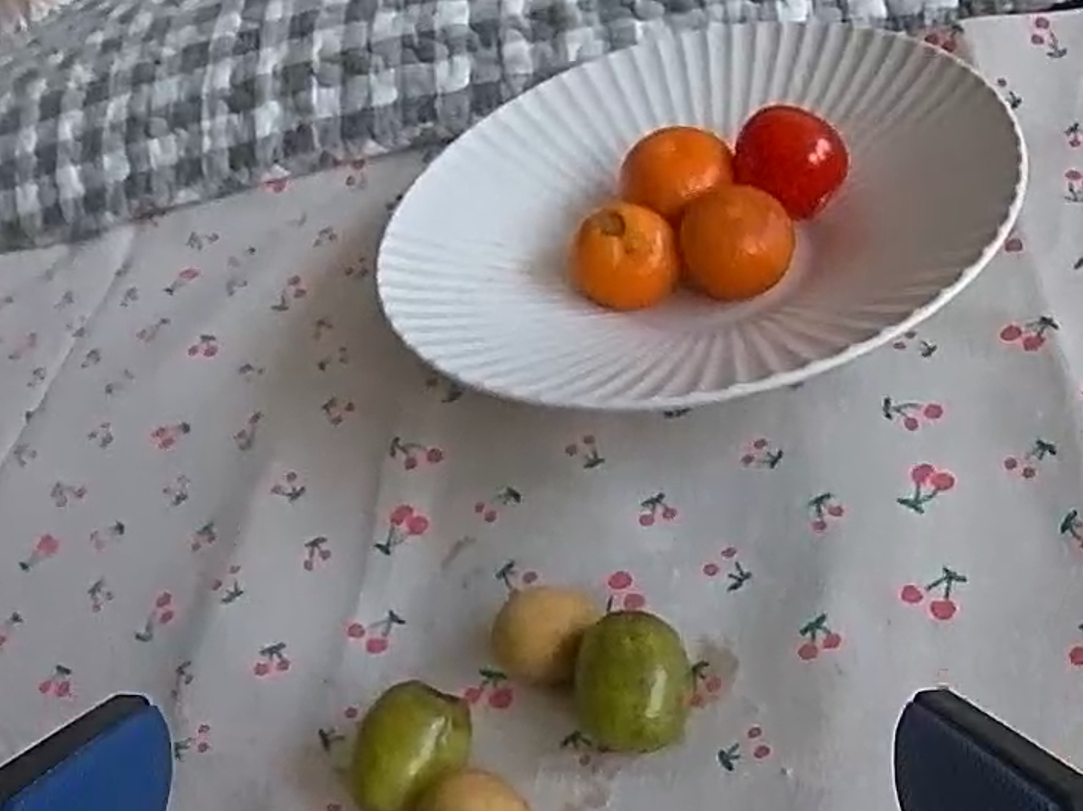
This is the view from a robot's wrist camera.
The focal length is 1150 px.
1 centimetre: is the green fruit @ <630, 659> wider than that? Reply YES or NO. YES
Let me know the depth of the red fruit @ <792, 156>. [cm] 36.5
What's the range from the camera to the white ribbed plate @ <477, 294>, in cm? 38.3
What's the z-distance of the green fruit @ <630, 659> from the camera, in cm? 26.3
